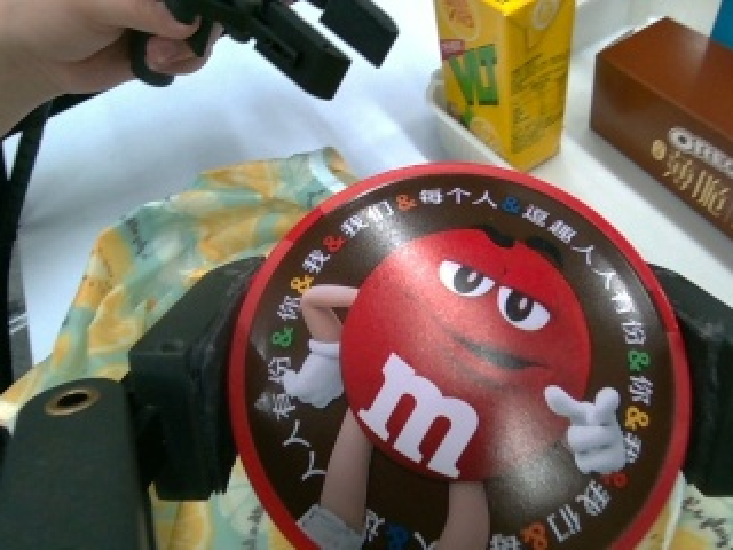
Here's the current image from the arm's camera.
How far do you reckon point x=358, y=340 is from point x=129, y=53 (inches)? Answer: roughly 11.4 in
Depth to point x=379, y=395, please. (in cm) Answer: roughly 7.2 cm
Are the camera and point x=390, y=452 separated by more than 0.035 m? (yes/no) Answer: yes
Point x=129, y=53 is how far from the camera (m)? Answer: roughly 0.294 m
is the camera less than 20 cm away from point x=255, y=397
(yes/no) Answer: yes
